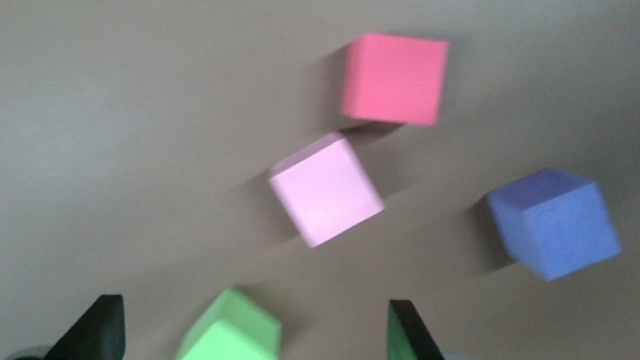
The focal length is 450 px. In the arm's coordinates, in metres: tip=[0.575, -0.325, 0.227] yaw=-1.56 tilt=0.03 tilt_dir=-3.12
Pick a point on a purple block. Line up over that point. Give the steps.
Purple block: pixel (552, 219)
Spot straight below the gripper: (273, 192)
Error right in the image ≈ 0.207 m
Error up in the image ≈ -0.010 m
Image right, in the arm's axes = (cos(yaw), sin(yaw)) = (cos(-1.56), sin(-1.56)) = (0.011, -1.000)
Image up, in the arm's axes = (-sin(yaw), cos(yaw)) = (1.000, 0.011)
Move = error right × image right + error up × image up = 0.207 × (0.011, -1.000) + (-0.010) × (1.000, 0.011) = (-0.008, -0.207) m
New position = tip + move = (0.575, -0.325) + (-0.008, -0.207) = (0.567, -0.532) m
Length of the move = √((-0.008)² + (-0.207)²) = 0.207 m
Lined up to begin with (within 0.02 m)? 0.207 ≥ 0.02, so no
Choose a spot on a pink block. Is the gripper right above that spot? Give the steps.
Pink block: pixel (321, 184)
Spot straight below the gripper: (273, 192)
Error right in the image ≈ 0.037 m
Error up in the image ≈ 0.019 m
Image right, in the arm's axes = (cos(yaw), sin(yaw)) = (cos(-1.56), sin(-1.56)) = (0.011, -1.000)
Image up, in the arm's axes = (-sin(yaw), cos(yaw)) = (1.000, 0.011)
Move = error right × image right + error up × image up = 0.037 × (0.011, -1.000) + 0.019 × (1.000, 0.011) = (0.019, -0.037) m
New position = tip + move = (0.575, -0.325) + (0.019, -0.037) = (0.594, -0.362) m
Length of the move = √(0.019² + (-0.037)²) = 0.042 m
Lined up (within 0.02 m)? 0.042 ≥ 0.02, so no
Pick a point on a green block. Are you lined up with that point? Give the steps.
Green block: pixel (230, 346)
Spot straight below the gripper: (273, 192)
Error right in the image ≈ -0.034 m
Error up in the image ≈ -0.110 m
Image right, in the arm's axes = (cos(yaw), sin(yaw)) = (cos(-1.56), sin(-1.56)) = (0.011, -1.000)
Image up, in the arm's axes = (-sin(yaw), cos(yaw)) = (1.000, 0.011)
Move = error right × image right + error up × image up = -0.034 × (0.011, -1.000) + (-0.110) × (1.000, 0.011) = (-0.110, 0.033) m
New position = tip + move = (0.575, -0.325) + (-0.110, 0.033) = (0.465, -0.292) m
Length of the move = √((-0.110)² + 0.033²) = 0.115 m
Lined up (within 0.02 m)? 0.115 ≥ 0.02, so no
